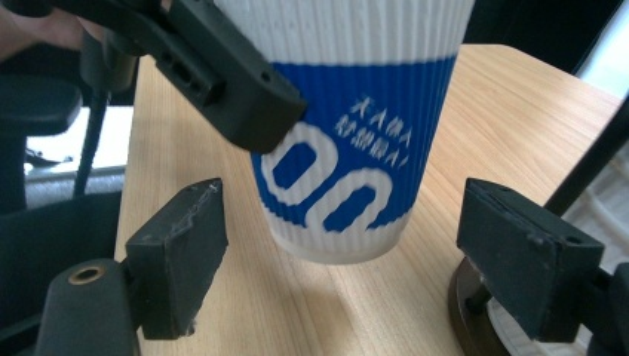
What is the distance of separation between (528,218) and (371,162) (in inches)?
1.58

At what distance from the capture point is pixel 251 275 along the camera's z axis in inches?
6.72

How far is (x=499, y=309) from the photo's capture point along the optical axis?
0.14 metres

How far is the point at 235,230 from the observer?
0.19 m

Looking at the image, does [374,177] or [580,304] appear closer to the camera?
[580,304]

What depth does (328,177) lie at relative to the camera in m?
0.09

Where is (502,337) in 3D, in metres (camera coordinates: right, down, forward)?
(0.084, 0.071, 0.143)

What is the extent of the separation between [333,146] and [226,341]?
0.11 metres

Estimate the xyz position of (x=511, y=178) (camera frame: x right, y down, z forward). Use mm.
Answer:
(161, 1, 261)

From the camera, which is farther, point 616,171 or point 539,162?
point 539,162

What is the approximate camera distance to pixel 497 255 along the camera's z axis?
78 millimetres

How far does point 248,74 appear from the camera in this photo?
0.07 m

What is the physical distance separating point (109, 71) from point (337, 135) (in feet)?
0.51

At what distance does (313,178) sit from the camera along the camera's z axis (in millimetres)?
95

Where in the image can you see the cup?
(349,149)

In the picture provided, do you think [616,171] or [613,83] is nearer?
[616,171]

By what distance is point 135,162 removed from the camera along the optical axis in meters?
0.23

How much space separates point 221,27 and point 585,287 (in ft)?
0.31
